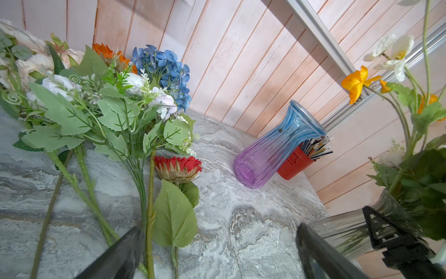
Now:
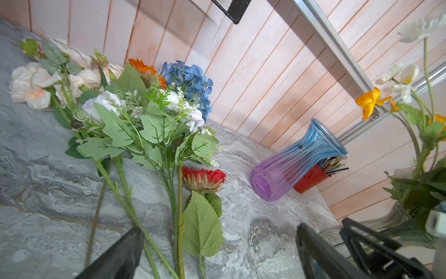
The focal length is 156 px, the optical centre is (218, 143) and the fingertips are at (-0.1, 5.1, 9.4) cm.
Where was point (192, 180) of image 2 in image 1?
[164, 169]
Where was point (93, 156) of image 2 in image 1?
[46, 147]
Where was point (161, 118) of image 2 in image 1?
[121, 103]
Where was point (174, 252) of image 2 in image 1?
[143, 244]
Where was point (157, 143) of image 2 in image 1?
[120, 131]
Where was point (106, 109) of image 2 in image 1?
[50, 92]
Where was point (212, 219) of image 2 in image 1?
[185, 208]
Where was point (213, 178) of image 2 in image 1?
[186, 166]
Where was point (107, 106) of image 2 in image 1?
[53, 89]
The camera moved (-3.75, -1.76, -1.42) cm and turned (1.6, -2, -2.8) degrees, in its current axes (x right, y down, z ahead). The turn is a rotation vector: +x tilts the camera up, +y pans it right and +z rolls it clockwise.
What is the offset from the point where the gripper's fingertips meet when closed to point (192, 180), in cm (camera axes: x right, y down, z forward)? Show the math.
Match in image 1: (164, 169)
Lens distortion: small
With the camera's turn undone = (164, 169) rotated by (-1.6, 2, 2.8) degrees = (168, 171)
Disparity in x = 168 - 192 = -24 px
Pixels from centre = 168 - 218 = -50 px
Depth = (focal length * move right - pixels from centre * move ahead) / disparity = (156 * (-3.75) - (-50) * (-1.42)) / (-24) = (-585 - 71) / (-24) = -656 / (-24) = 27.3 cm
Right of the camera: about -4.5 cm
Down from the camera: about 5.9 cm
From the fingertips = (right, down, depth) - fingertips = (-4.5, 5.9, 27.3) - (-0.1, 5.1, 9.4) = (-4.4, 0.8, 17.9) cm
Between the fingers? no
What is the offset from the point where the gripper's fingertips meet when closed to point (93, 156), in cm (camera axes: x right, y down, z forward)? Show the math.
Match in image 1: (46, 147)
Lens distortion: small
With the camera's turn undone = (46, 147) rotated by (-1.6, 2, 2.8) degrees = (57, 143)
Disparity in x = 57 - 93 = -36 px
Pixels from centre = 57 - 218 = -161 px
Depth = (focal length * move right - pixels from centre * move ahead) / disparity = (156 * (-3.75) - (-161) * (-1.42)) / (-36) = (-585 - 228.62) / (-36) = -813.62 / (-36) = 22.6 cm
Right of the camera: about -18.0 cm
Down from the camera: about 1.7 cm
From the fingertips = (right, down, depth) - fingertips = (-18.0, 1.7, 22.6) - (-0.1, 5.1, 9.4) = (-17.9, -3.4, 13.2) cm
Between the fingers? no
